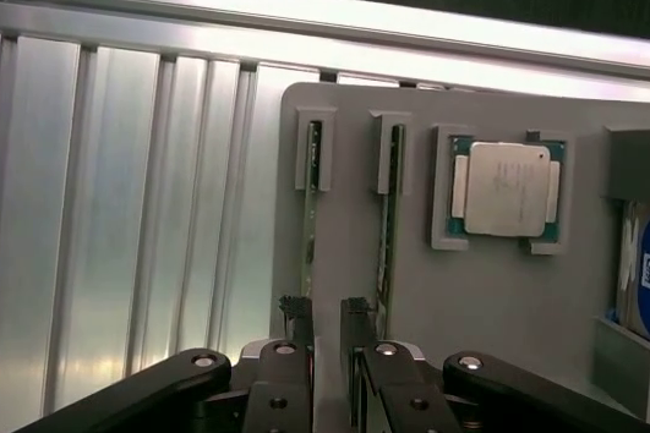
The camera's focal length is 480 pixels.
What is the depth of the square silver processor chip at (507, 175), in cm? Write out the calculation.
True size ≈ 4.2 cm
Endpoints: (504, 235), (510, 143)
Apparent size = √((510 − 504)² + (235 − 143)²) = 92 px
Distance from the camera = focal length × true size / apparent size = 480 × 4.2 / 92 = 21.9 cm
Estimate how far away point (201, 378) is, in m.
0.094
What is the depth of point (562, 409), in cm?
8.4
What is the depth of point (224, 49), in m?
0.236
